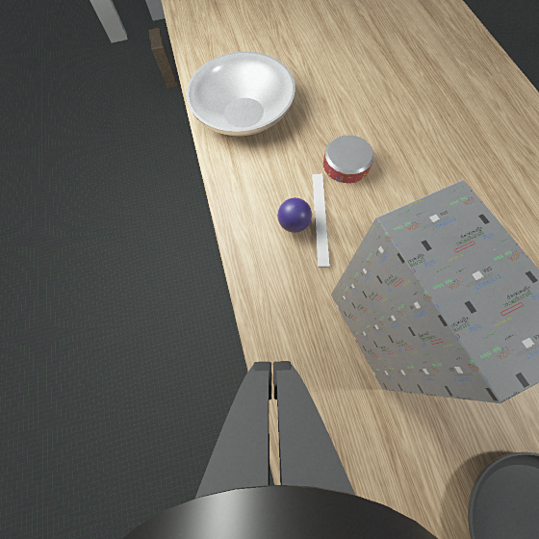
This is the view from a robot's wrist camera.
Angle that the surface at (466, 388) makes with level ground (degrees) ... 90°
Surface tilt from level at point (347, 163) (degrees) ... 0°
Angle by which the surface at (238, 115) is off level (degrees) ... 0°
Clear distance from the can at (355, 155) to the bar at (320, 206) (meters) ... 0.008 m
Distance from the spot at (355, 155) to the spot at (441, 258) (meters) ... 0.344 m
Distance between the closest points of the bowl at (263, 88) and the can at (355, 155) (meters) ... 0.095 m
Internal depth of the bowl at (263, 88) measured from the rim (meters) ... 0.052 m
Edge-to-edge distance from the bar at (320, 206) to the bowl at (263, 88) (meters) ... 0.112 m
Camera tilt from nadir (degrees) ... 20°
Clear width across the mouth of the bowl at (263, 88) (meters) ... 0.194 m
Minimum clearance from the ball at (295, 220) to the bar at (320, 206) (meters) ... 0.014 m
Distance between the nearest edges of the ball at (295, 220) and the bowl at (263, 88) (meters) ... 0.144 m
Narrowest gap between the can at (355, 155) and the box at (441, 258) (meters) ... 0.171 m
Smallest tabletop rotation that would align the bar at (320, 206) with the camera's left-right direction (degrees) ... 90°
